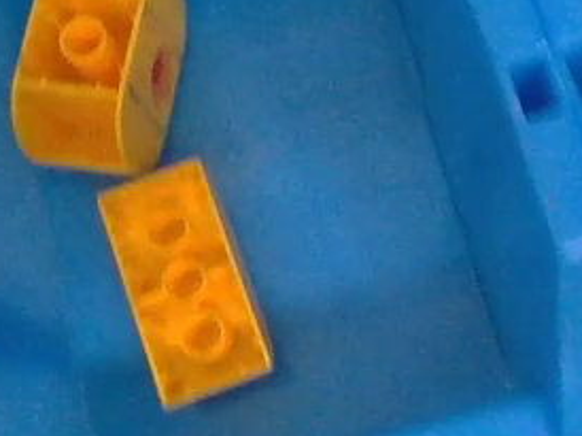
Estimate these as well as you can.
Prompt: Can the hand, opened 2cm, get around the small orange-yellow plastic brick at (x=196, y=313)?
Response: No.

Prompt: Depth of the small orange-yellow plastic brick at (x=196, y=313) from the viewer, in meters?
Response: About 0.230m.

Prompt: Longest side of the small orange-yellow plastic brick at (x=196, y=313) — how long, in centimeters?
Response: 6.4cm, roughly.

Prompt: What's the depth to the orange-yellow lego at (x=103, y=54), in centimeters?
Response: That's 23.0cm.

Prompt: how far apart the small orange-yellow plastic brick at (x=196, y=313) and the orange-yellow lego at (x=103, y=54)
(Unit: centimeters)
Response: They're about 7.6cm apart.

